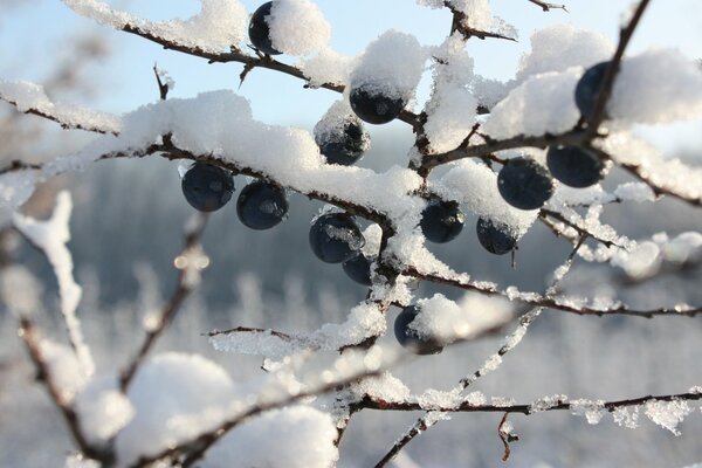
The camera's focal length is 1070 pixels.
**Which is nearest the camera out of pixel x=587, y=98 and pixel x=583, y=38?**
pixel x=587, y=98

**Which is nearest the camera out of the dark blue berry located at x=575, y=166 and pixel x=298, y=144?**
the dark blue berry located at x=575, y=166

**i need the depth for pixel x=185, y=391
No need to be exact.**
215 millimeters

